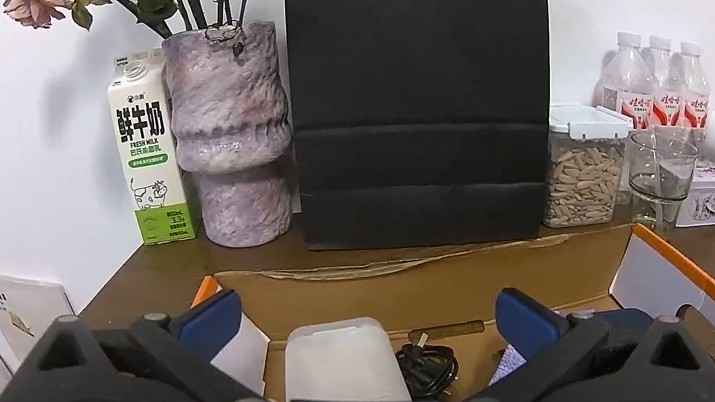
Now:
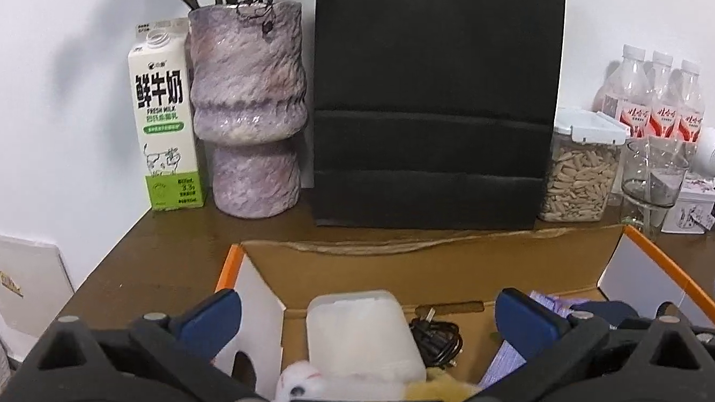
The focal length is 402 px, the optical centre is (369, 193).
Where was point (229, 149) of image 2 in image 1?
[212, 178]
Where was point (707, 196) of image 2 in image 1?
out of view
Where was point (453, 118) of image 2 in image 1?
[440, 127]
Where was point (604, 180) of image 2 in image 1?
[610, 178]
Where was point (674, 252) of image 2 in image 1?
[690, 247]
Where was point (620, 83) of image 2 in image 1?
[618, 73]
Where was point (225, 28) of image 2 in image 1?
[196, 53]
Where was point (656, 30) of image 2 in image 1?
[650, 14]
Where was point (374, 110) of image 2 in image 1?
[357, 125]
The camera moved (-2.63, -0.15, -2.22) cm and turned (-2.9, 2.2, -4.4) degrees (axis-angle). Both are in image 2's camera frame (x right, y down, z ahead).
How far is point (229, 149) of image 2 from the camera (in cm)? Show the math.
In image 1: (212, 178)
Lens distortion: too large to triangulate
Estimated depth ≈ 42.8 cm
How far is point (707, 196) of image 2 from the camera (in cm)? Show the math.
In image 1: out of view, so can't triangulate
Estimated depth ≈ 40.4 cm
